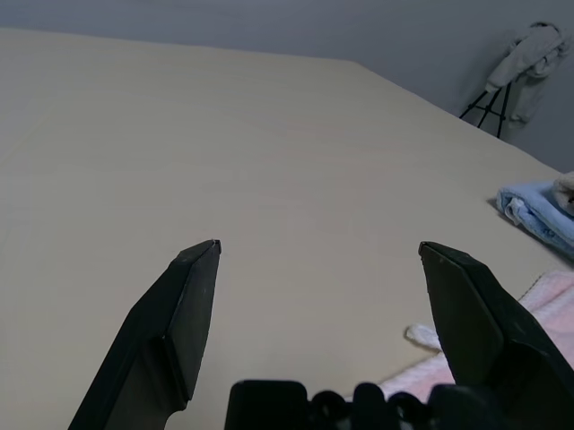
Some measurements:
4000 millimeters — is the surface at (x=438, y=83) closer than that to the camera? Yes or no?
Yes.
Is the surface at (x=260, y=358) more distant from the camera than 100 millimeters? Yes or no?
Yes.
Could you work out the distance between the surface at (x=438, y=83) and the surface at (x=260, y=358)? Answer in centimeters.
196.3
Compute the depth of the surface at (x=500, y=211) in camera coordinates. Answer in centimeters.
47.4
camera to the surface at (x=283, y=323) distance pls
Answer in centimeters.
25.3
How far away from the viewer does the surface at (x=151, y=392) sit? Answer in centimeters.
7.6
